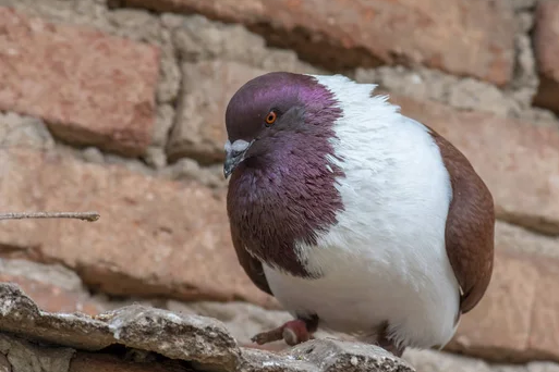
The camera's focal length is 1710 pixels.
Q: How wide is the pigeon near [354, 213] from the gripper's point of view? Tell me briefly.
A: I'd put it at 16.2cm.
